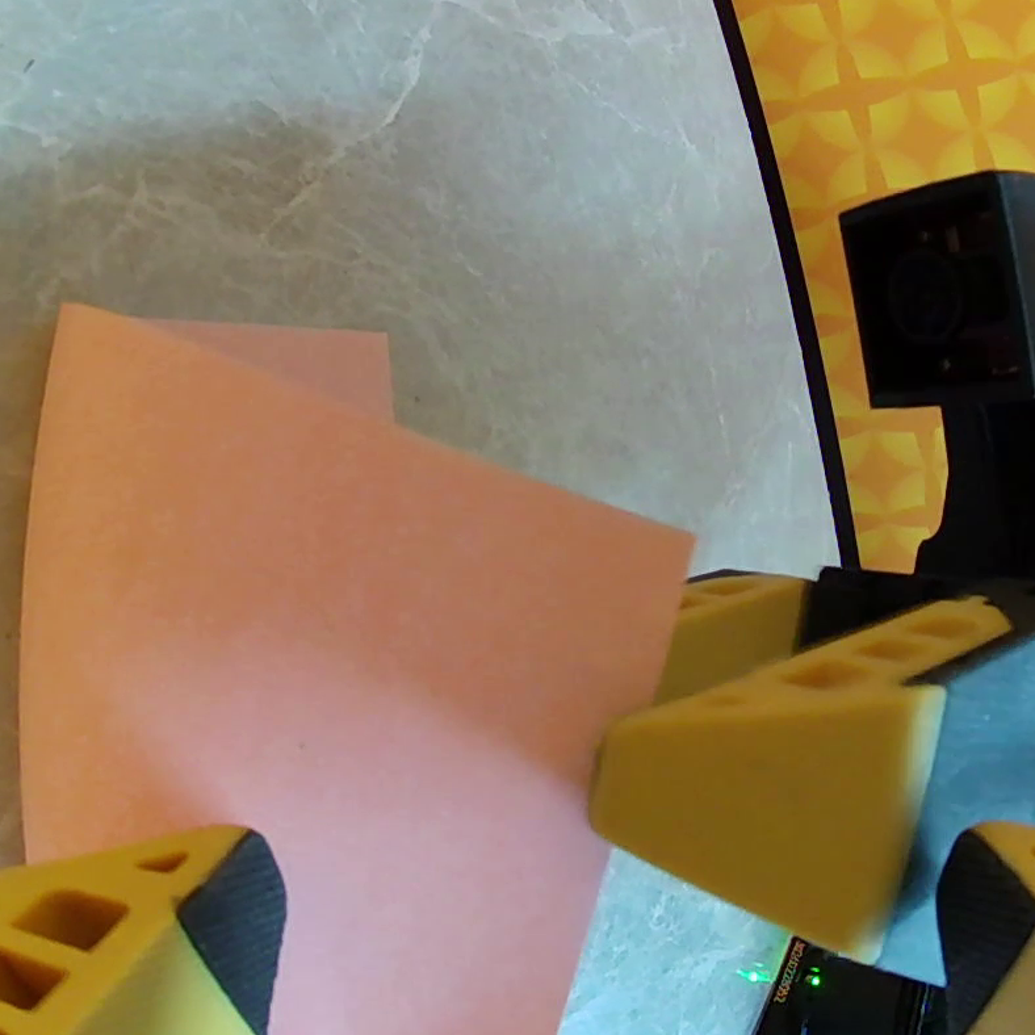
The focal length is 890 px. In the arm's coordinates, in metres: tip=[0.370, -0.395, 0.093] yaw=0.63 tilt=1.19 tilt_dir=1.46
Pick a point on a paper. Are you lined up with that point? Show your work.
Paper: at (322, 667)
Where the gripper would land if lowered vertically: (393, 820)
Error right in the picture ≈ -0.010 m
Error up in the picture ≈ 0.020 m
Picture right, in the arm's axes = (cos(yaw), sin(yaw)) = (cos(0.63), sin(0.63)) = (0.808, 0.589)
Picture up, in the arm's axes = (-sin(yaw), cos(yaw)) = (-0.589, 0.808)
Move = error right * picture right + error up * picture up = -0.010 * (0.808, 0.589) + 0.020 * (-0.589, 0.808) = (-0.020, 0.010) m
New position = tip + move = (0.370, -0.395) + (-0.020, 0.010) = (0.350, -0.385) m
Distance to move = sqrt((-0.020)^2 + 0.010^2) = 0.022 m
Lined up (within 0.02 m)? 0.022 >= 0.02, so no
